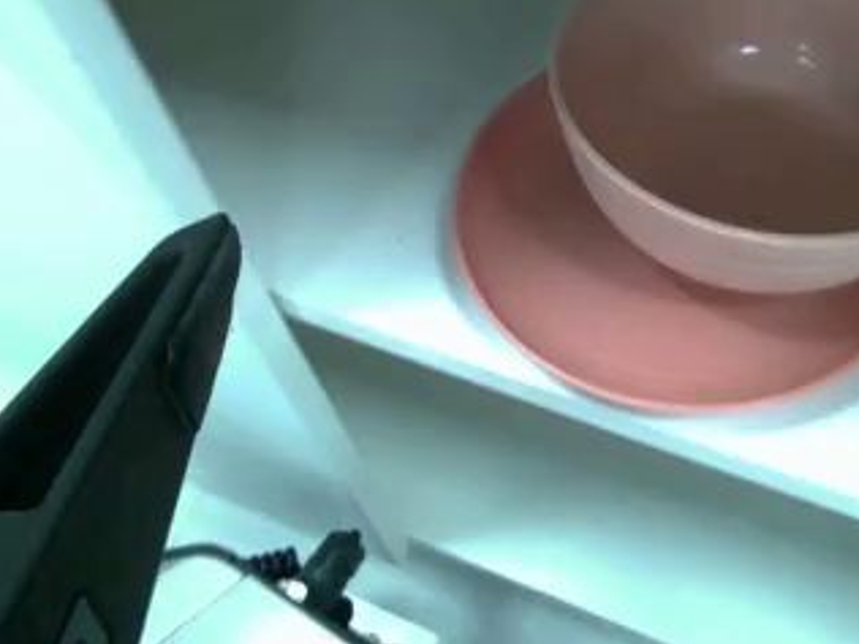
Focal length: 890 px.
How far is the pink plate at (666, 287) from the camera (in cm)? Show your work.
Physical span: about 14.2 cm
Edge pixels: (460, 180), (834, 374)
Span in the image = sqrt((834 - 460)^2 + (374 - 180)^2) = 421 px
Distance = focal length * physical span / span in the image = 890 * 14.2 / 421 = 30.0 cm
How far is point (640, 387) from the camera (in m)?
0.279
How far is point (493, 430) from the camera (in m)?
0.568
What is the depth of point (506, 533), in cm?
53.8
